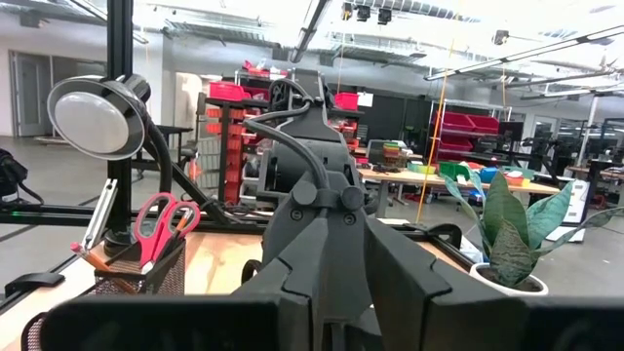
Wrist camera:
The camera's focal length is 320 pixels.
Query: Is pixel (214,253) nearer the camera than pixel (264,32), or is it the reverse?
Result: Pixel (214,253).
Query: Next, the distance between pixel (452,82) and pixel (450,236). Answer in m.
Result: 5.2 metres.
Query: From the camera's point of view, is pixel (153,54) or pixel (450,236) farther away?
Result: Pixel (153,54).
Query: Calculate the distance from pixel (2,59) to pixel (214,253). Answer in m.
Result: 6.1 metres.
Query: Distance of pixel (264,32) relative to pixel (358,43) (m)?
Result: 1.4 metres.
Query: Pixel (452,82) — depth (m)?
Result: 5.2 metres.
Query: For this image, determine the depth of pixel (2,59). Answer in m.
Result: 4.5 metres.
